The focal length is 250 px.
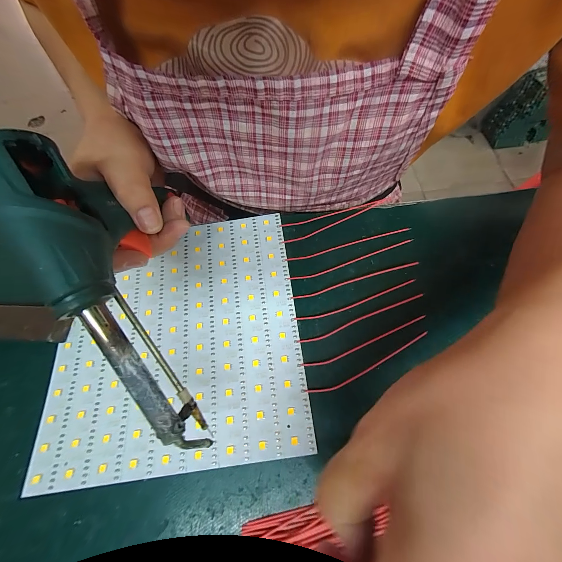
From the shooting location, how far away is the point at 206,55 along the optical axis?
0.152 meters

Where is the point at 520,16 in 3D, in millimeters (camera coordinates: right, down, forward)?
(119, -131, 124)

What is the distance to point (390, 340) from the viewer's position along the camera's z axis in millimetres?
209

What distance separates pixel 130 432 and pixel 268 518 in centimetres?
11.8

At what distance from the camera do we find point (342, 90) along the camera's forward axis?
0.152 metres

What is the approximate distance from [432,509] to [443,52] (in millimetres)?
199

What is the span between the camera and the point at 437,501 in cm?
7.3

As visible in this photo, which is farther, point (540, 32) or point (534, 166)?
point (534, 166)

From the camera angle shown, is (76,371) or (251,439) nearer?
(251,439)

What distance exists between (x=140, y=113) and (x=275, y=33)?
9.5cm

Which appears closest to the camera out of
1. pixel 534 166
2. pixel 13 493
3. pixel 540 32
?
pixel 540 32

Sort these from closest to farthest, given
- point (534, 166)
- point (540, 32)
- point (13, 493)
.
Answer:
point (540, 32), point (13, 493), point (534, 166)

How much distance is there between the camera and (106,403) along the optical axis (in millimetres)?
202

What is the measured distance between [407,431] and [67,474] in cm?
23.6

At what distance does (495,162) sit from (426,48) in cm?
167.0

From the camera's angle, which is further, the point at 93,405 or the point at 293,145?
the point at 93,405

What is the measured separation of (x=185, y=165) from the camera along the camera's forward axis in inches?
7.44

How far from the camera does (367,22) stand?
132mm

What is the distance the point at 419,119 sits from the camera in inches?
6.51

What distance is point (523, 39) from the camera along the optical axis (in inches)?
5.12

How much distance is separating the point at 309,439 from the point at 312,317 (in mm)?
92

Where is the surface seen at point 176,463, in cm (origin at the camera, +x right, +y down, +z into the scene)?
(-7.6, 13.3, 18.2)

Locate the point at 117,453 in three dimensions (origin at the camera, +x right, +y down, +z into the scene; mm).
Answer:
(-122, 128, 186)
